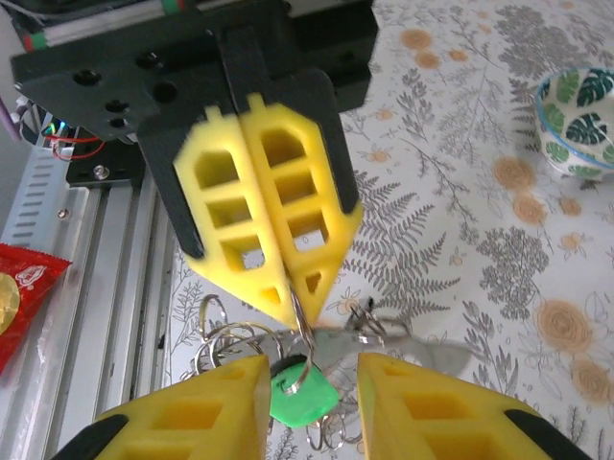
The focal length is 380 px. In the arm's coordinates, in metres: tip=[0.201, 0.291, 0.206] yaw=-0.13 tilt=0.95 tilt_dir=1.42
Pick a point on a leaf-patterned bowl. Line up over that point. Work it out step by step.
Leaf-patterned bowl: at (574, 101)
Spot straight below the gripper: (306, 415)
Error right in the image ≈ 0.269 m
Error up in the image ≈ 0.271 m
Image right, in the arm's axes = (cos(yaw), sin(yaw)) = (cos(-0.13), sin(-0.13)) = (0.992, -0.130)
Image up, in the arm's axes = (-sin(yaw), cos(yaw)) = (0.130, 0.992)
Move = error right × image right + error up × image up = 0.269 × (0.992, -0.130) + 0.271 × (0.130, 0.992) = (0.302, 0.234) m
Target = tip + move = (0.201, 0.291) + (0.302, 0.234) = (0.503, 0.525) m
Length of the move = √(0.302² + 0.234²) = 0.382 m
Already lined up (within 0.02 m)? 0.382 ≥ 0.02, so no
